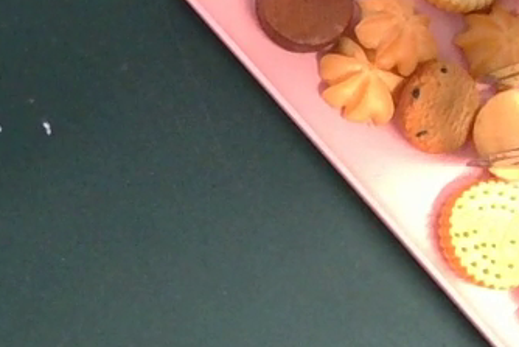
Is the brown cookie at pixel 438,101 under 70 millimeters across? Reply YES or NO. Answer: YES
Which lateral direction should the brown cookie at pixel 438,101 be displaced in so that it is horizontally centred in the frame, the camera remaining stationary? Answer: left
